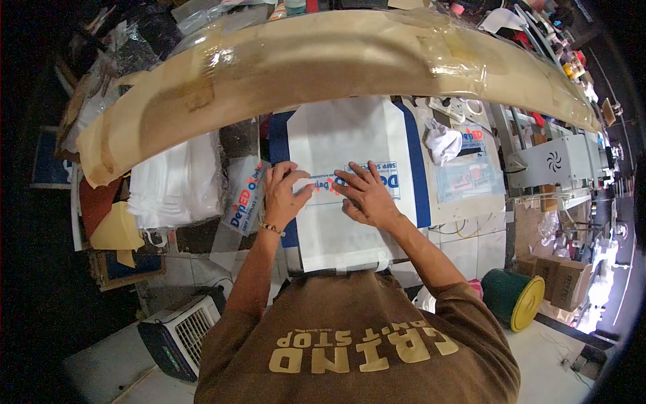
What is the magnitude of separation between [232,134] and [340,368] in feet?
2.284

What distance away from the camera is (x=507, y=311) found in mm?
1013

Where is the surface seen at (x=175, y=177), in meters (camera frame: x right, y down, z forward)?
(-0.424, -0.068, 0.429)

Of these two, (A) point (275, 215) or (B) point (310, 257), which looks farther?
(B) point (310, 257)

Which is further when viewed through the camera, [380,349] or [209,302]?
[209,302]

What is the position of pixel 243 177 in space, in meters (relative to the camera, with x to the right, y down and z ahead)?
(-0.283, -0.080, 0.601)

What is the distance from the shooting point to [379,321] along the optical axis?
275 mm

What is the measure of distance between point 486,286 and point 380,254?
4.981 ft

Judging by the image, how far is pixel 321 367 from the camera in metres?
0.185

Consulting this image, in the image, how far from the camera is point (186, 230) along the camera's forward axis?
0.588 metres

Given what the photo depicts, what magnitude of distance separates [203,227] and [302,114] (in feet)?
1.593

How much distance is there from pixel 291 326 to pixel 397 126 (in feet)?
1.582

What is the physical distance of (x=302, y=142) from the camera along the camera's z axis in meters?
0.476

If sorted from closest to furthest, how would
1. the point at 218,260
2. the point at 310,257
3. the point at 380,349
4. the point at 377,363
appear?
1. the point at 377,363
2. the point at 380,349
3. the point at 310,257
4. the point at 218,260

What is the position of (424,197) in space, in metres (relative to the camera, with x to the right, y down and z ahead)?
(0.228, -0.014, 0.493)

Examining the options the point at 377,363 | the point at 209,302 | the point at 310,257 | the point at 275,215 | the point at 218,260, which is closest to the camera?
the point at 377,363

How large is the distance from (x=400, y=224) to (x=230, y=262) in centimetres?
52.2

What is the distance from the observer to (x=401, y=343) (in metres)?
0.216

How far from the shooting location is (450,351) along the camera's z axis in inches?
7.37

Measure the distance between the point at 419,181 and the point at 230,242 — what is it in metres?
0.585

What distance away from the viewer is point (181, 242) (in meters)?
0.589

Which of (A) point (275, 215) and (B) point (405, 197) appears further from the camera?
(B) point (405, 197)

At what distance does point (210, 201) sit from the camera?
0.532m
